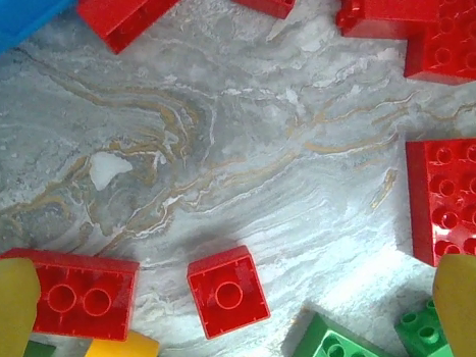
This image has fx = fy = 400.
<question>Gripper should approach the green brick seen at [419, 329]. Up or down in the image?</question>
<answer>down</answer>
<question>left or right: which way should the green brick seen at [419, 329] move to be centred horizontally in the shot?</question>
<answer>left</answer>
